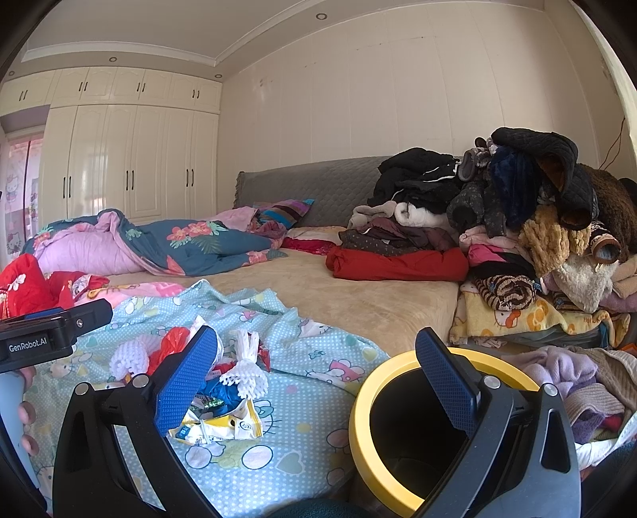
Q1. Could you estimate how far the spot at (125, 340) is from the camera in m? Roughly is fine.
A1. 0.4 m

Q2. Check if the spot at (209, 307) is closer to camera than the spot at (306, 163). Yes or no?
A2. Yes

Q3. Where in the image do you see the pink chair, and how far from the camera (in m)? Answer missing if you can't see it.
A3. missing

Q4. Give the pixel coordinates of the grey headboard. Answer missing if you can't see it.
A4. (319, 183)

